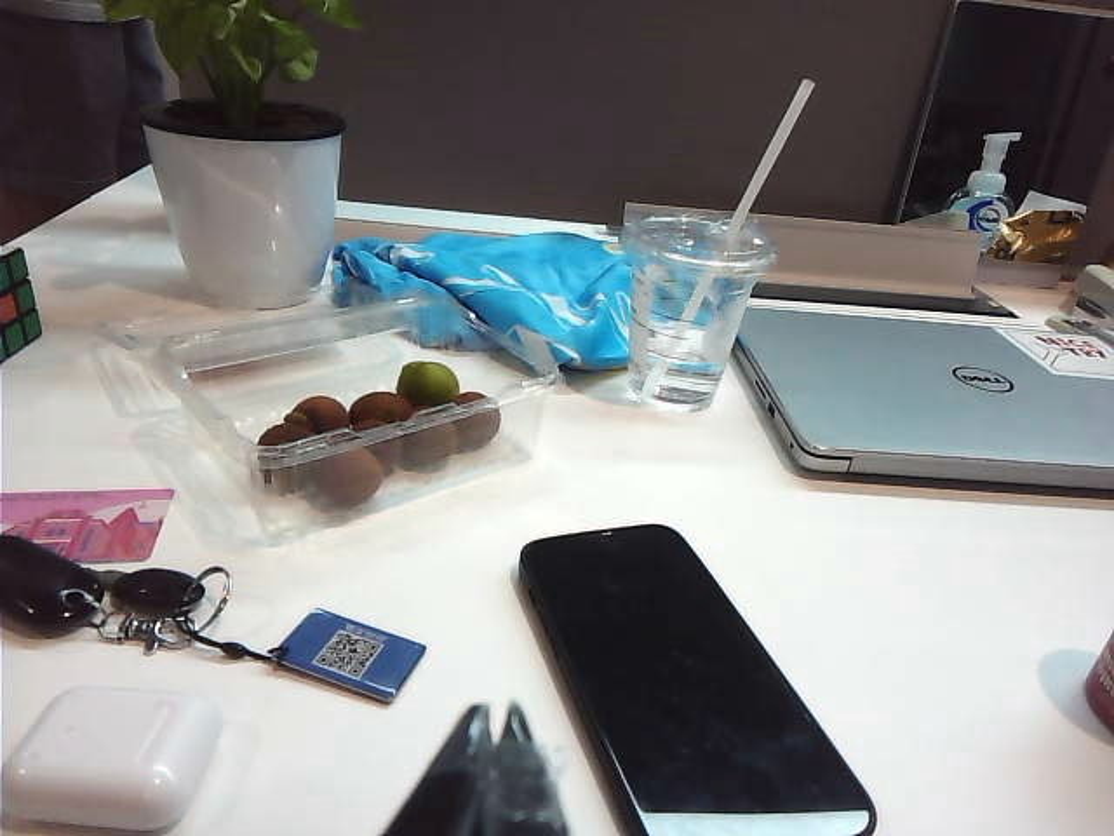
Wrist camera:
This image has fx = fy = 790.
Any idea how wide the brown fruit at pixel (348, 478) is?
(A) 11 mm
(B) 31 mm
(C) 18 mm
(B) 31 mm
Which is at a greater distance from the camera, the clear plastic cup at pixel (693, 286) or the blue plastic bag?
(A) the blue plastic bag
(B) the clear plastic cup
(A) the blue plastic bag
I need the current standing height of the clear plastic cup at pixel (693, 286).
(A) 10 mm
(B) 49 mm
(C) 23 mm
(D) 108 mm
(D) 108 mm
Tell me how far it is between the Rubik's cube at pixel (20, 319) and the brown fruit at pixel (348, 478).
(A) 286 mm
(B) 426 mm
(A) 286 mm
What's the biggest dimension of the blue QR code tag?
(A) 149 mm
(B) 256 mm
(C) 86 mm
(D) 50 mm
(D) 50 mm
